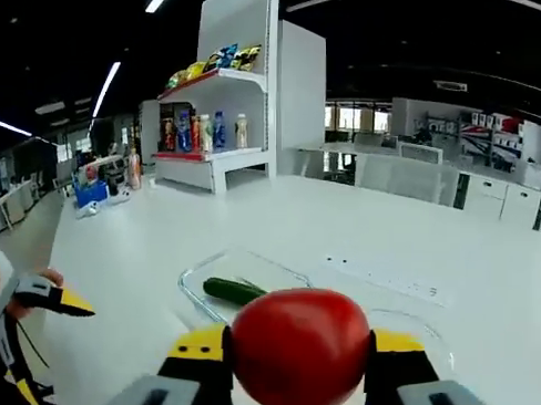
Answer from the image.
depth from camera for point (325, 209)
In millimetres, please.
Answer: 761 mm from the camera.
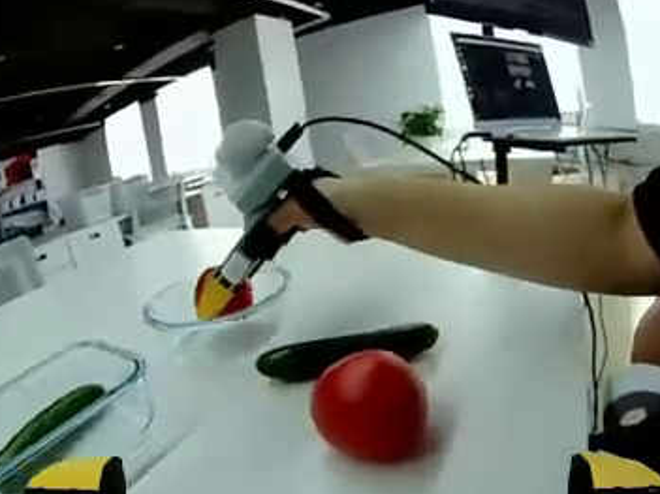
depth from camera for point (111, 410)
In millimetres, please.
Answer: 329 mm from the camera.
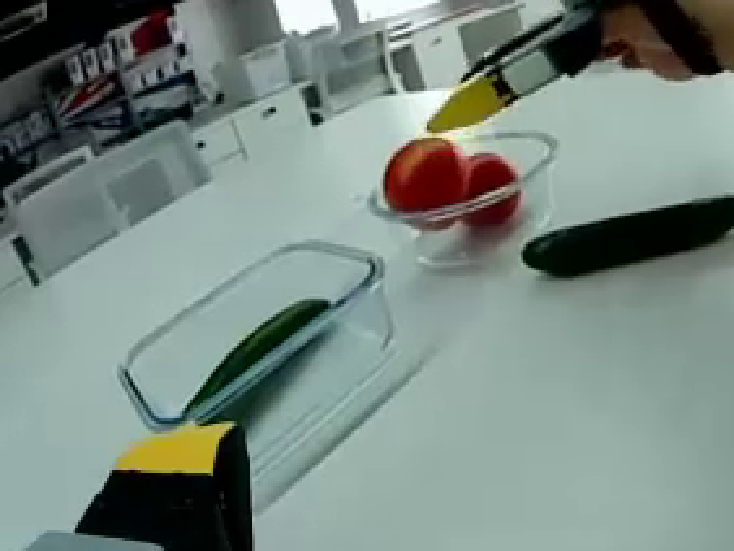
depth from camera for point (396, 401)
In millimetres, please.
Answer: 343 mm from the camera.
